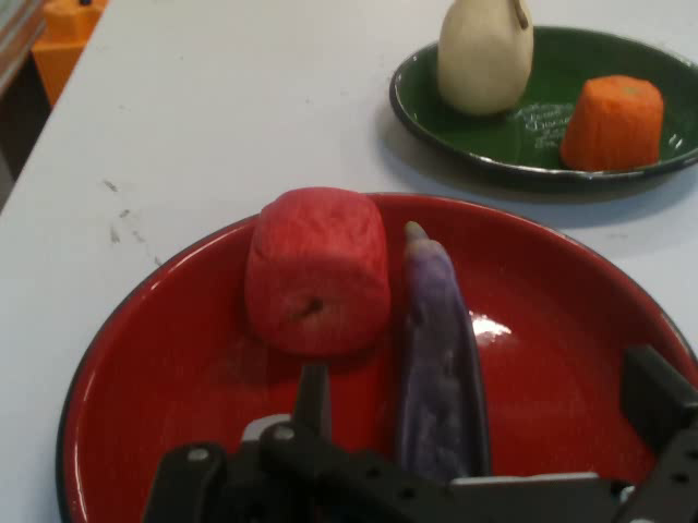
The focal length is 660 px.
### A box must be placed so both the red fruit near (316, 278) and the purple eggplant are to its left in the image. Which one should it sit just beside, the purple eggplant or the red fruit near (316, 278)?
the purple eggplant

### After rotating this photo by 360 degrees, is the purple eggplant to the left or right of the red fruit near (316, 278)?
right

